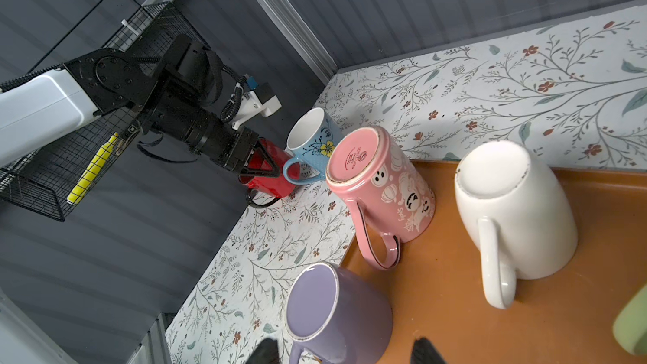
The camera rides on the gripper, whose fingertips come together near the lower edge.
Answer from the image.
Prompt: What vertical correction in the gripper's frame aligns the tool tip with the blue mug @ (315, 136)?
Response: 4.2 centimetres down.

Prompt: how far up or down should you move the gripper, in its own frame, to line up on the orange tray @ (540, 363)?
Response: 12.2 centimetres down.

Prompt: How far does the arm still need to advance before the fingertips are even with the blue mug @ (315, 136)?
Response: 36.2 centimetres.

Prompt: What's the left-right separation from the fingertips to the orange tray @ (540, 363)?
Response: 14.6 centimetres right.

